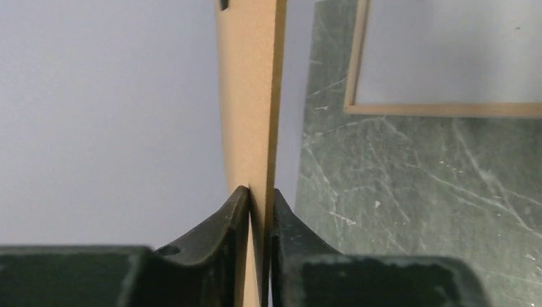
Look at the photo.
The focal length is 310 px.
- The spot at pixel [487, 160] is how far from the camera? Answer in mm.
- 366 millimeters.
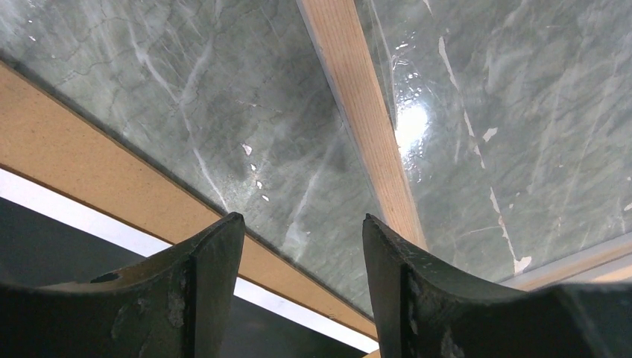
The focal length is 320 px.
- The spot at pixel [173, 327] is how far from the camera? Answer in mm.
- 76 millimeters.
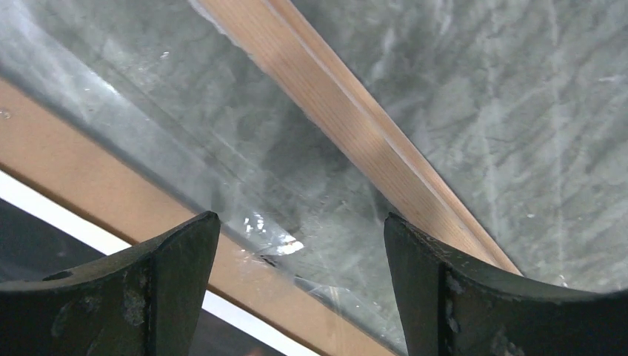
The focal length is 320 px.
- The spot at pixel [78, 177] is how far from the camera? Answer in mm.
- 149 millimeters.
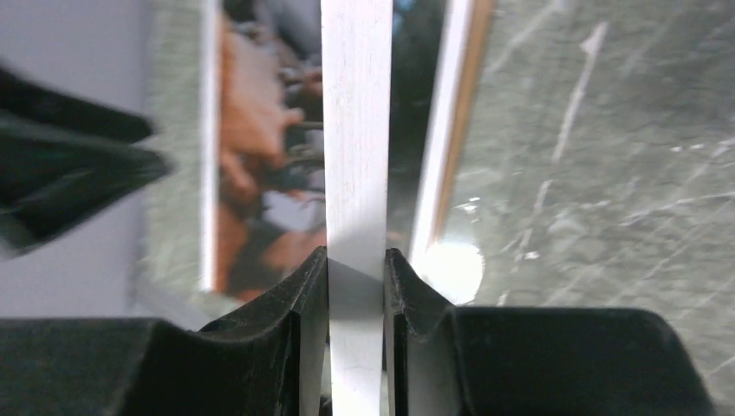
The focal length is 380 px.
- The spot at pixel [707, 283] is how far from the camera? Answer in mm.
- 255 millimeters.
